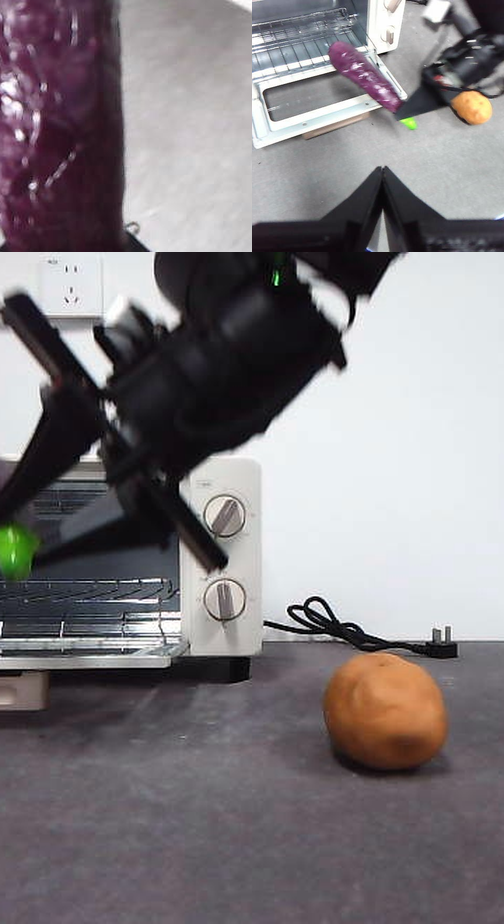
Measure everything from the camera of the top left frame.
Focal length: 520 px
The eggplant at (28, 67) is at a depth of 8.6 cm.
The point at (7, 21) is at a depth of 8.3 cm.
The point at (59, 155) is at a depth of 9.3 cm.
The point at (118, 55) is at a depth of 9.1 cm.
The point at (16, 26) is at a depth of 8.3 cm.
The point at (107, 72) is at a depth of 8.9 cm.
